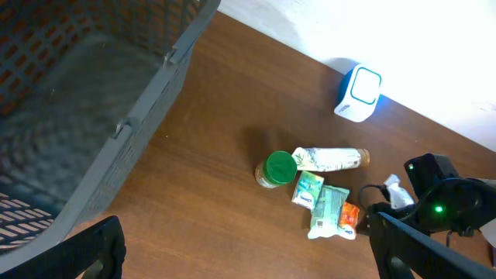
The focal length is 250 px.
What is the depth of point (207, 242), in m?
0.502
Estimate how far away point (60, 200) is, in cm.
45.0
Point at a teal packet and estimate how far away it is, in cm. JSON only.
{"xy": [329, 211], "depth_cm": 54.5}
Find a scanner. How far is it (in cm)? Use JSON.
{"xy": [358, 92], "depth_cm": 64.0}
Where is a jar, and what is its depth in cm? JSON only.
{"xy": [280, 168], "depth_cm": 50.5}
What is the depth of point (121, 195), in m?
0.489
